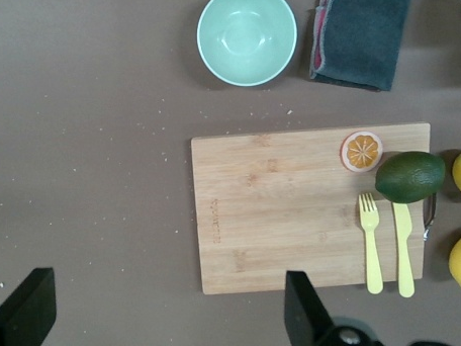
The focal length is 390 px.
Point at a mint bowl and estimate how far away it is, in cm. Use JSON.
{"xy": [248, 36], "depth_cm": 50.9}
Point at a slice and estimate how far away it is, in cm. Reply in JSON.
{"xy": [362, 150], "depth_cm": 53.5}
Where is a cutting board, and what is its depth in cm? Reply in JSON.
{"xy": [276, 193], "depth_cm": 55.2}
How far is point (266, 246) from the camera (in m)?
0.568
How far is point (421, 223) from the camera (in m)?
0.562
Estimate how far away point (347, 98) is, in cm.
54.0
